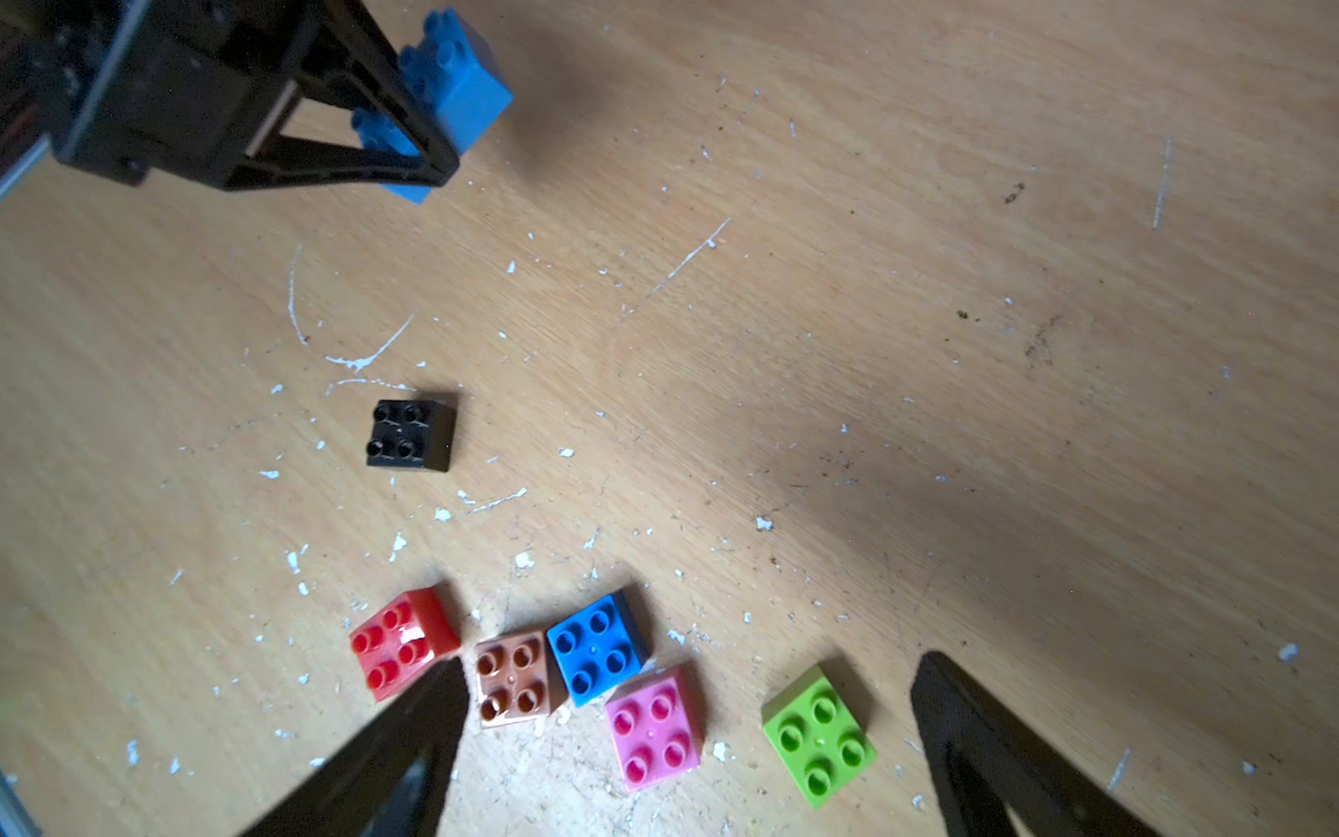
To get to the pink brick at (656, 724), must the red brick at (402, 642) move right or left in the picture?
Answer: right
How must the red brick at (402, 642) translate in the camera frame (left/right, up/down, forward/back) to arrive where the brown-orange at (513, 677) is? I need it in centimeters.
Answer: 5.2 right, 1.0 down, 0.8 back
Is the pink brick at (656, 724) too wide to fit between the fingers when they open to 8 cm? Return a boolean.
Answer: false
